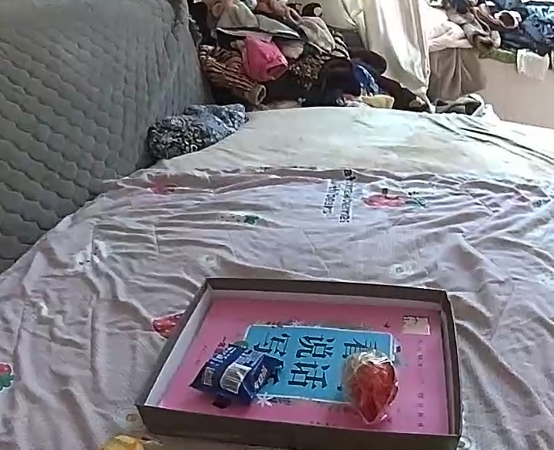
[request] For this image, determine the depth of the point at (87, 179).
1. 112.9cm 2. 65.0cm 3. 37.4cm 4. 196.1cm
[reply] 1
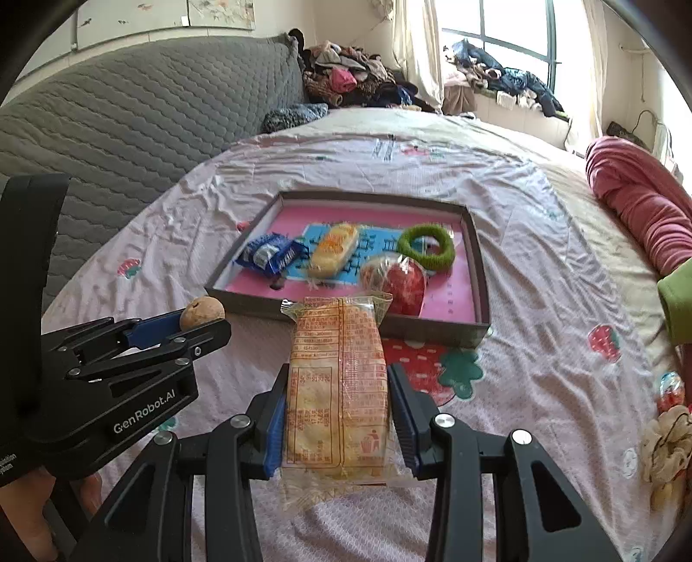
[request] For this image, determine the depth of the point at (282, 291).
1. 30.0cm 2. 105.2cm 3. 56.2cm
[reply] 1
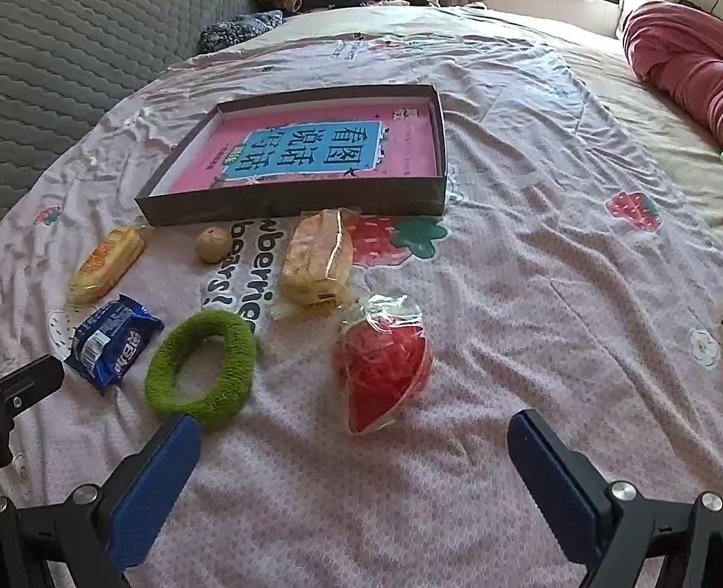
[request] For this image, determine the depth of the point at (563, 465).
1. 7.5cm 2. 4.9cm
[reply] 1
